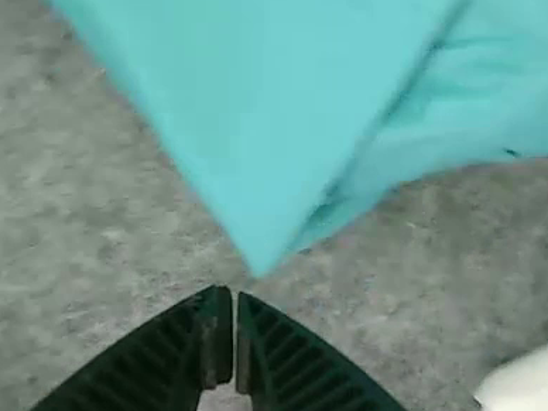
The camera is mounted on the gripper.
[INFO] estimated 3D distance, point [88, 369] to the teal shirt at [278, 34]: 4 inches
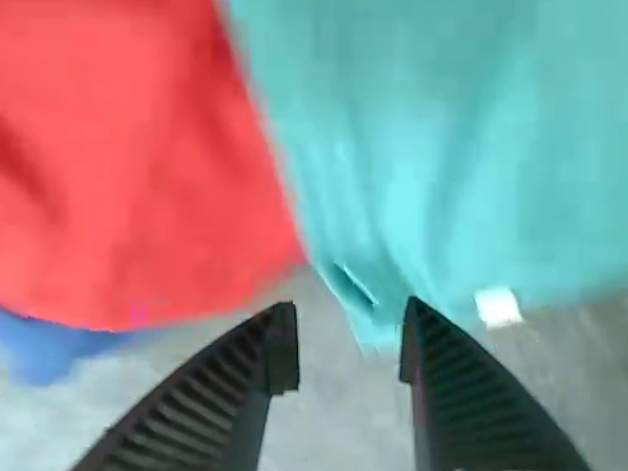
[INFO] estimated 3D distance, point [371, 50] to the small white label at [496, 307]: 4 inches
